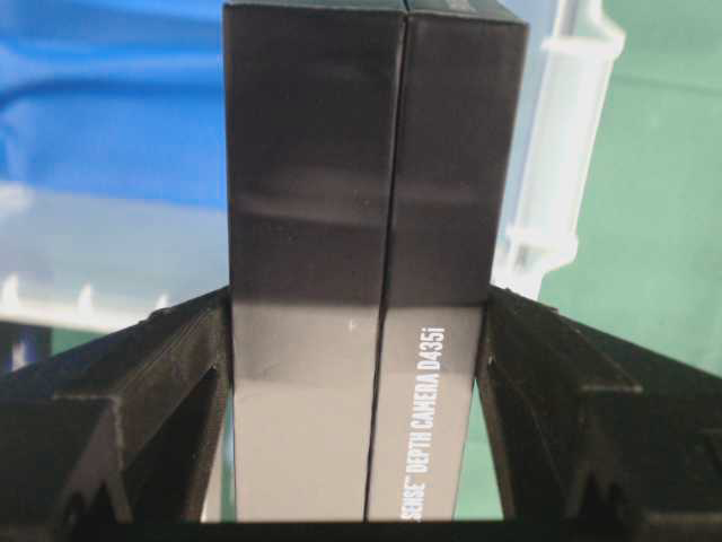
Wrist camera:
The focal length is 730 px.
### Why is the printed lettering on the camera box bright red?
The lettering isn't red; it is white.

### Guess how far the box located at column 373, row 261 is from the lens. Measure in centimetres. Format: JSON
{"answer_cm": 14}

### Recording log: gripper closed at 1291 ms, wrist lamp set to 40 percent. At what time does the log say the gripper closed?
1291 ms

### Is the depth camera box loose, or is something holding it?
It is positioned between the two dark gripper jaws, which appear to be holding it.

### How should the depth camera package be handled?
Grip it firmly enough not to slip but gently enough not to crush it, and avoid dropping it, since it may hold delicate electronics.

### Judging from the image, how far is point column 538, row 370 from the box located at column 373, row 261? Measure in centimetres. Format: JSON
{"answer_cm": 4}

